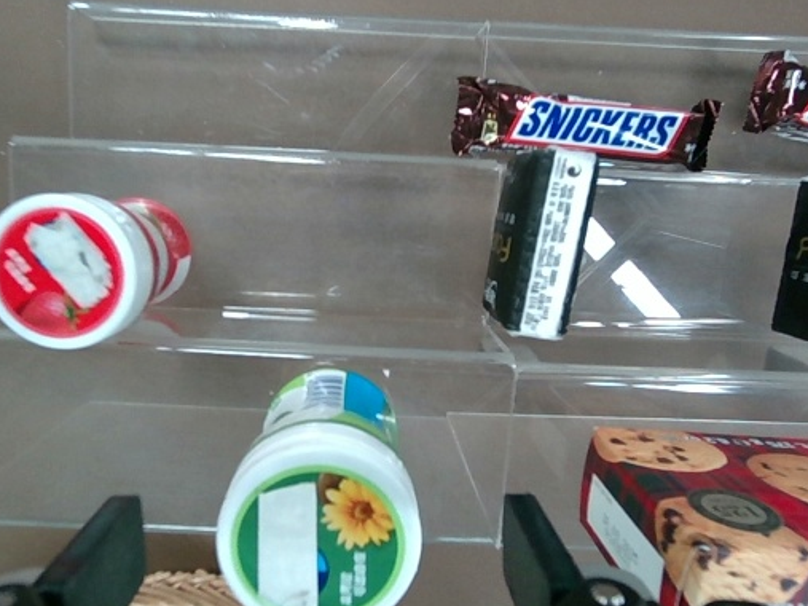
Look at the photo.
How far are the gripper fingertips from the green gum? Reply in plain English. Around 0.4 in, I'd say.
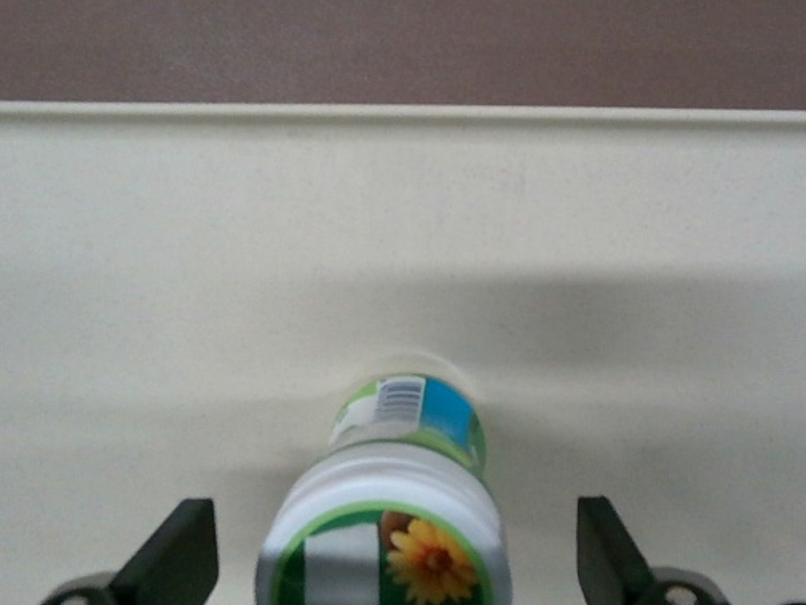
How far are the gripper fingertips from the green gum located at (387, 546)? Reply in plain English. Around 1.2 in, I'd say.
